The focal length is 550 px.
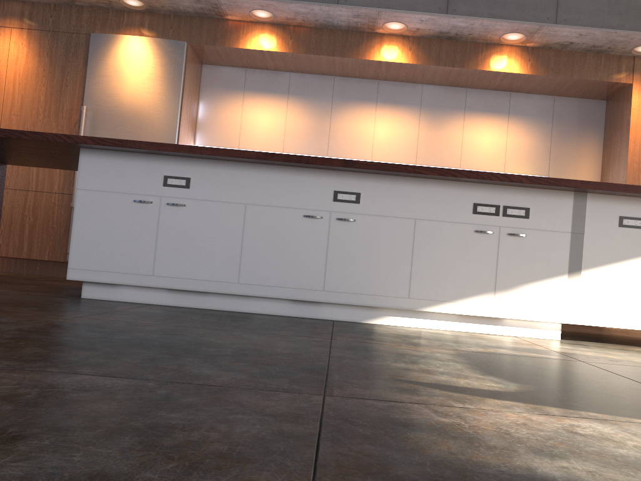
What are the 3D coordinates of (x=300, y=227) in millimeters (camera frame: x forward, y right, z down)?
(3361, -267, -151)

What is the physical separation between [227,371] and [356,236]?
6.35ft

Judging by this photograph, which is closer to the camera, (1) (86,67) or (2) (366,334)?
(2) (366,334)

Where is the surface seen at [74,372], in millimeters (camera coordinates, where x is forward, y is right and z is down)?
(1324, -643, 287)

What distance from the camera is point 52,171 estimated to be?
18.0 ft

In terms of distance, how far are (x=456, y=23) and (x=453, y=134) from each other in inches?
48.6

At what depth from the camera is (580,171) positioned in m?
6.07

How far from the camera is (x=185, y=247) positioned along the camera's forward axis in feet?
11.0

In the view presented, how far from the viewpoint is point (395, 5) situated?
16.6 feet

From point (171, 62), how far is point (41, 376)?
484cm

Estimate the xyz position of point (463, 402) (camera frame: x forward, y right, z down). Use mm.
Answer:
(1379, 297, 372)

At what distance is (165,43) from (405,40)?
2.38m

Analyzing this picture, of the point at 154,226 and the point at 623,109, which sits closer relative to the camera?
the point at 154,226

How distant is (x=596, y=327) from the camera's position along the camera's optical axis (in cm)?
501

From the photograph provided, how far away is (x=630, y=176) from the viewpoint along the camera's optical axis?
18.1ft

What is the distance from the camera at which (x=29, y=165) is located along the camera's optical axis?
169 inches

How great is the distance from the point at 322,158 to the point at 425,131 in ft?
10.1

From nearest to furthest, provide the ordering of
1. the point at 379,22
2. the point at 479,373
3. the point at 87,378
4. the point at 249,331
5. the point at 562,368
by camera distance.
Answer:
the point at 87,378
the point at 479,373
the point at 562,368
the point at 249,331
the point at 379,22

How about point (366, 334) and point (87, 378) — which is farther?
point (366, 334)

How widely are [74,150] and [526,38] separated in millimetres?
4206

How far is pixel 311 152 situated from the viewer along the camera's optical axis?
606 cm

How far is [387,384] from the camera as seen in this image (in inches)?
60.0

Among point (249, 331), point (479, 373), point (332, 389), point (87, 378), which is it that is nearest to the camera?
point (87, 378)
